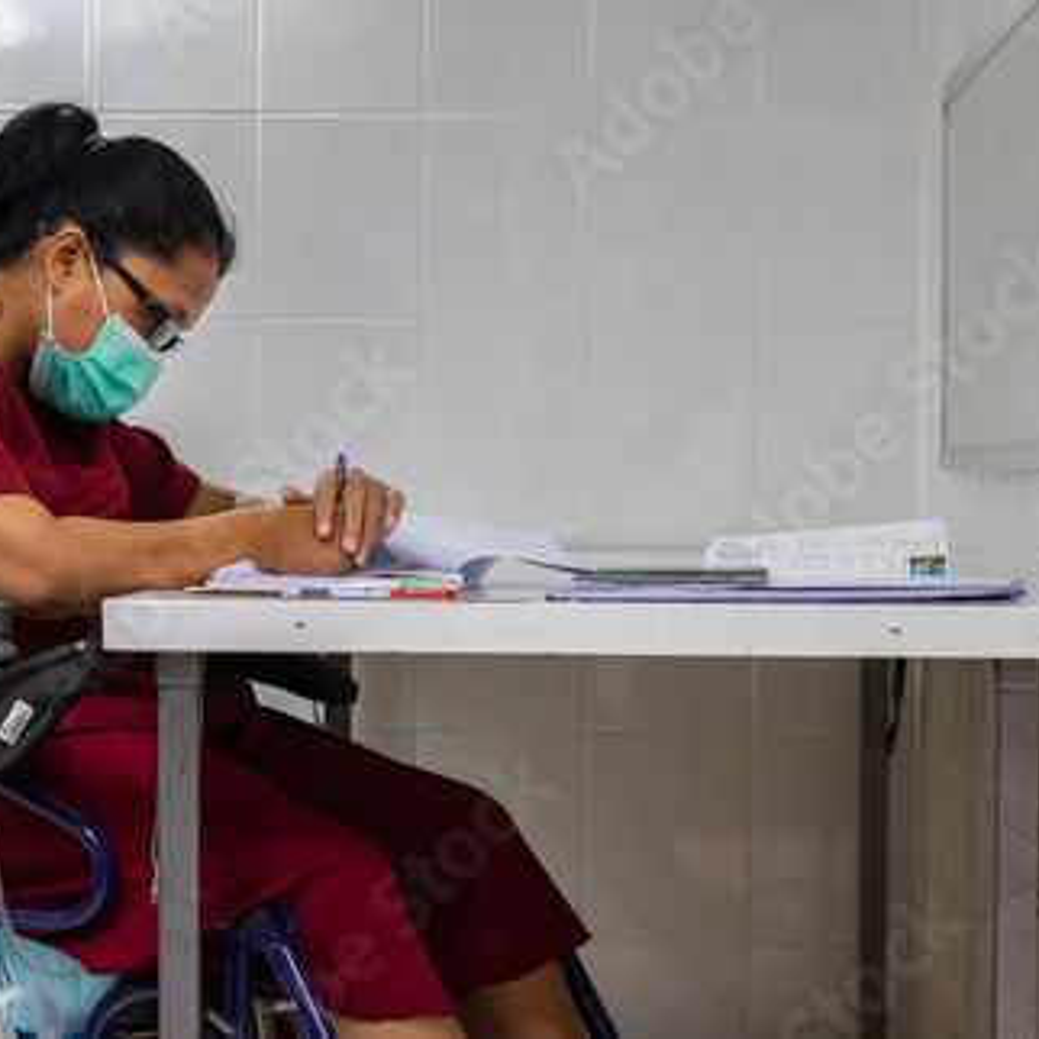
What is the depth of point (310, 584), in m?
1.279
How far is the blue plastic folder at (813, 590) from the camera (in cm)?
124.2
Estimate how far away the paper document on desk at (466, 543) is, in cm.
157.7
